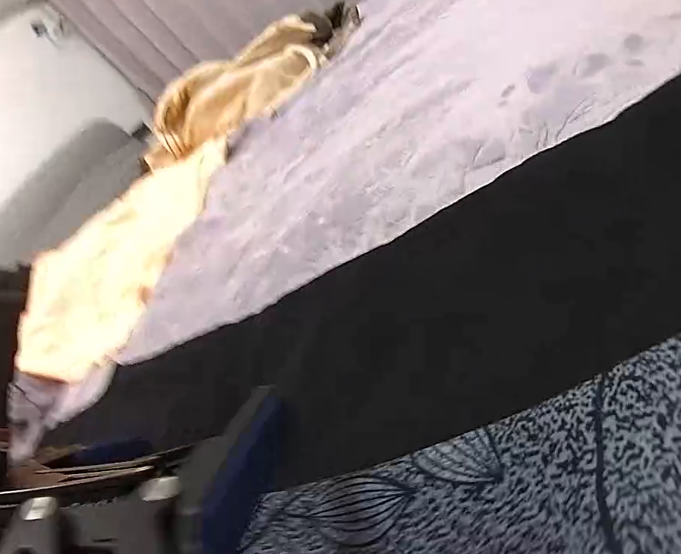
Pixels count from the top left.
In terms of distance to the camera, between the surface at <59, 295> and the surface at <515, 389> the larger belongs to the surface at <59, 295>.
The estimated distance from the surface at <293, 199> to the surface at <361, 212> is 147 mm.
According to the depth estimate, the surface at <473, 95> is 264 mm from the camera.
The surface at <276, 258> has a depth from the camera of 328 mm.
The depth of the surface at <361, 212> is 270 mm.
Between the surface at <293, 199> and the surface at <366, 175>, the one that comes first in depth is the surface at <366, 175>.
